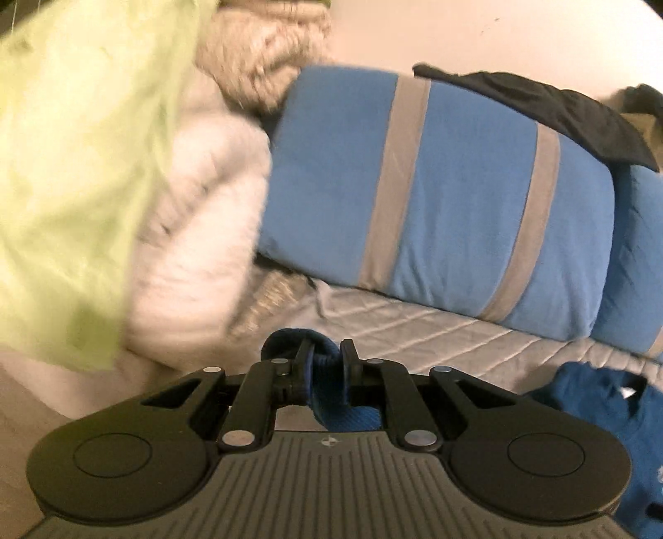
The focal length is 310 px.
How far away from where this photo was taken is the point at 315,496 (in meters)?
0.044

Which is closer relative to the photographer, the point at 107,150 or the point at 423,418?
the point at 423,418

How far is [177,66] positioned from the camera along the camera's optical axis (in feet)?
0.610

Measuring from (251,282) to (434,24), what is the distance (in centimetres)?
71.9

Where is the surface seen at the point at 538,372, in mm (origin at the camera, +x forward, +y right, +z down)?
(344, 296, 133)

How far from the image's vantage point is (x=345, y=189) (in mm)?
386

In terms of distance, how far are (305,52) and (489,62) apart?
0.453 metres

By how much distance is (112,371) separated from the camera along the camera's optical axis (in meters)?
0.240

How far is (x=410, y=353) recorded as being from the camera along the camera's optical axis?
1.229ft

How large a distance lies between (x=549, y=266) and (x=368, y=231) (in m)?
0.268

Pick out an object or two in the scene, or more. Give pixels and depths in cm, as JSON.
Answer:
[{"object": "dark garment", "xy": [538, 107], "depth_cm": 32.0}]

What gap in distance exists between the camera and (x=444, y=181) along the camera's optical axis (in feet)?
1.177

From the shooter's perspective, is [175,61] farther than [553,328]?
No

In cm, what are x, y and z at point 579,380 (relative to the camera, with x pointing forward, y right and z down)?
(28.2, 32.7, 13.3)

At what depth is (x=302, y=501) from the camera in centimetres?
4.3

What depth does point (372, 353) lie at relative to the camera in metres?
0.371

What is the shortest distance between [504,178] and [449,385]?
363 millimetres

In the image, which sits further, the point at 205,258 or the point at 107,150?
the point at 205,258
